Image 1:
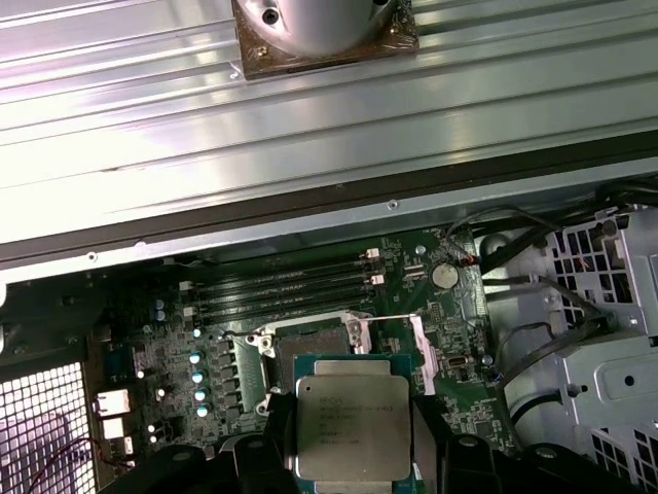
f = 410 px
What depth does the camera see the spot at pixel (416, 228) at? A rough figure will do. ~332 millimetres
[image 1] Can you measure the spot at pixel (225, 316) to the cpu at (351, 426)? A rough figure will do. ~199 millimetres
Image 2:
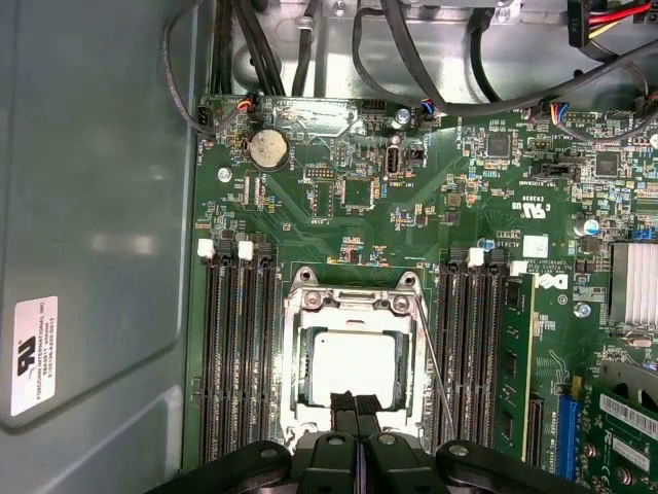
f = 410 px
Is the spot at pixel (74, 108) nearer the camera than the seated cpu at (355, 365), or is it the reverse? The spot at pixel (74, 108)
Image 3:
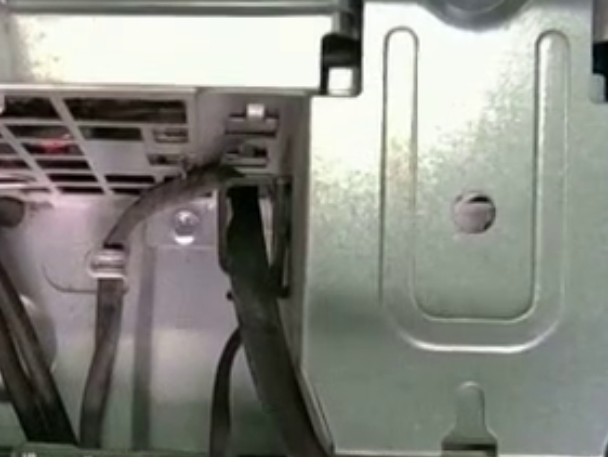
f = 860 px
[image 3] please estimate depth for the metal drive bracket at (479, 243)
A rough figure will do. ~129 millimetres
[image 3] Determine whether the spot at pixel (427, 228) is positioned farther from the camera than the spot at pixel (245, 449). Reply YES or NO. NO
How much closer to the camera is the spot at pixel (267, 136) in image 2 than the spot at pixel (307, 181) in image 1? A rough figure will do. 145 millimetres
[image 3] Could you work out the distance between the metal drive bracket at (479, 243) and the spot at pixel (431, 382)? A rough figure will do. ~21 millimetres
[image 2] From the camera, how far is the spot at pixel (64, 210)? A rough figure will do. ~122 millimetres
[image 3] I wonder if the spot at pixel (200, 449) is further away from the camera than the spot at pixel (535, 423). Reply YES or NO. YES
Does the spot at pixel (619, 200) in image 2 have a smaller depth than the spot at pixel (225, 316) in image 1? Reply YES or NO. YES
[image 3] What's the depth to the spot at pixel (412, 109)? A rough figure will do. ~131 millimetres
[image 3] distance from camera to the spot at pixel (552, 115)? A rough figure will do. ~133 millimetres
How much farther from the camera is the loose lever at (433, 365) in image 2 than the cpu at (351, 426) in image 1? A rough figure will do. 66 millimetres
